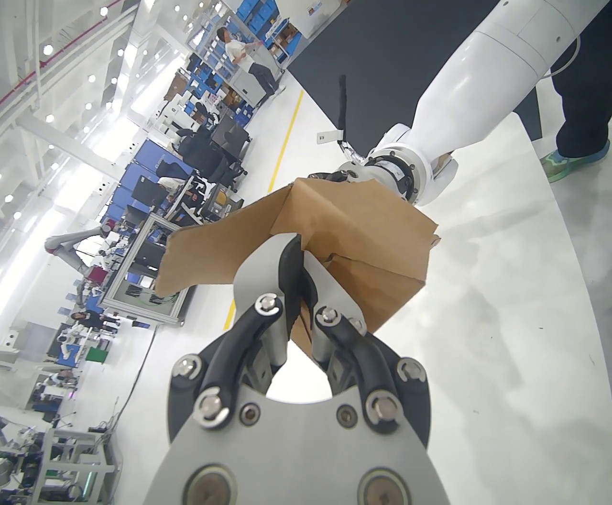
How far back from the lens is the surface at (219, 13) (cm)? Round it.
461 cm or so.
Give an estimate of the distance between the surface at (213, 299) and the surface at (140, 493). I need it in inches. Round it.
About 77 in apart.
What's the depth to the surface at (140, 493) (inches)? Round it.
Its depth is about 76 in.
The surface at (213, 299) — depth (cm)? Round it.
That's 252 cm.
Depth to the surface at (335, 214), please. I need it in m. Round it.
The surface at (335, 214) sits about 0.14 m away.
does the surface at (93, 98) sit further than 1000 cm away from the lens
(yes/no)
No.
